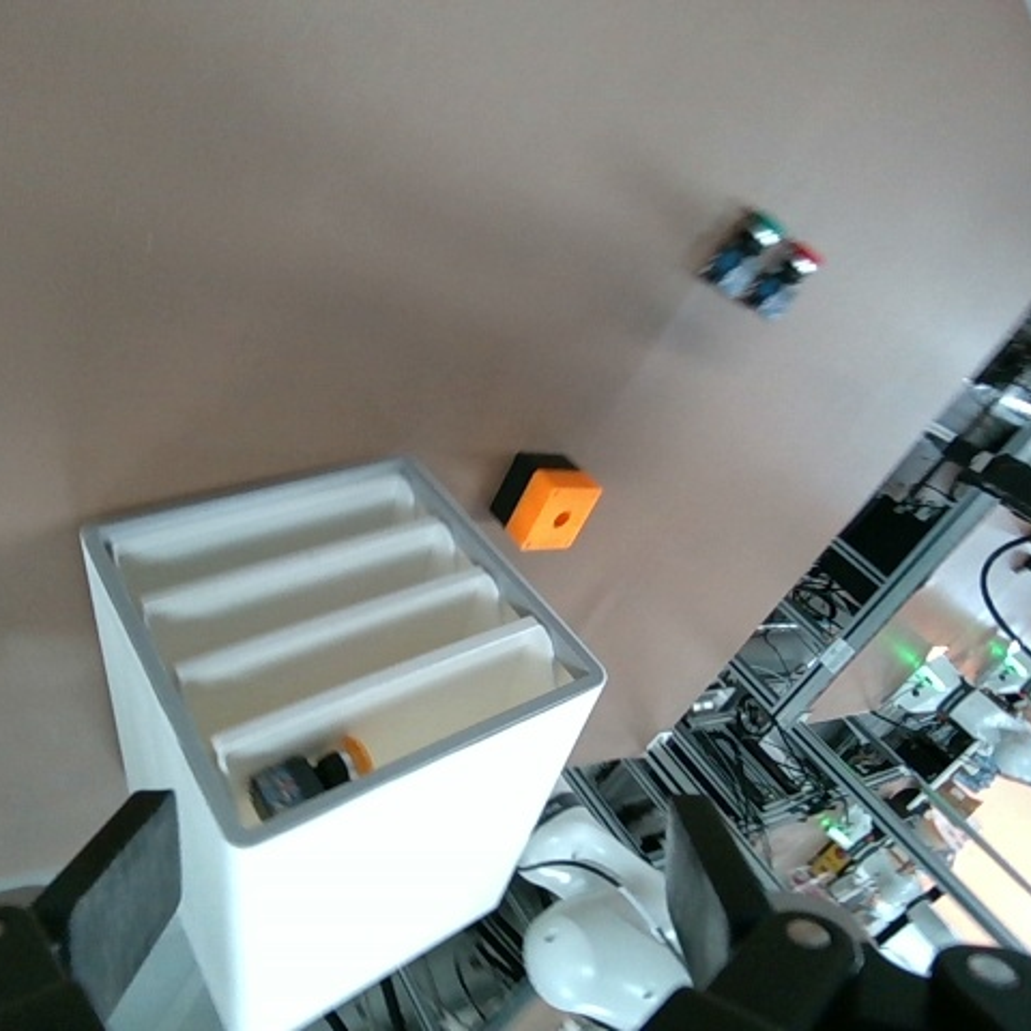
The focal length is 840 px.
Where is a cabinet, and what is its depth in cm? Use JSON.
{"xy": [407, 905], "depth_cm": 64.9}
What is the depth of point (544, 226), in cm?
68.4
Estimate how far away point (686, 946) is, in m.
0.134
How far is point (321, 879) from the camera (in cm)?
53.0
